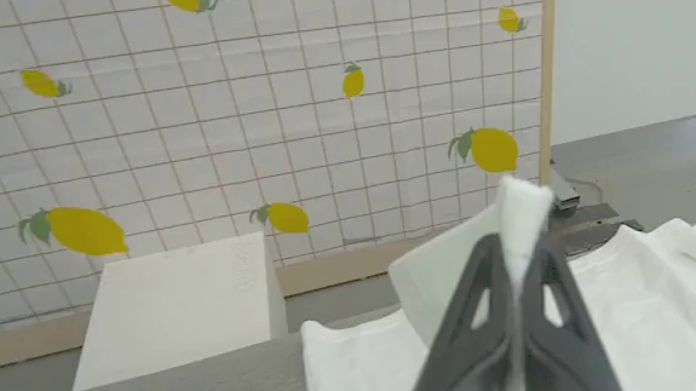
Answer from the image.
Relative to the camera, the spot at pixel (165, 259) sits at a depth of 95 cm.
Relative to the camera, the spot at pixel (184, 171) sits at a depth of 90 cm.
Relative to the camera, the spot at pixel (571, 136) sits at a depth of 118 cm.
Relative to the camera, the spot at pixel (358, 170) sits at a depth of 94 cm.
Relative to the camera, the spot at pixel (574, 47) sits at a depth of 108 cm.
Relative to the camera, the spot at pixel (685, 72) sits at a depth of 115 cm.
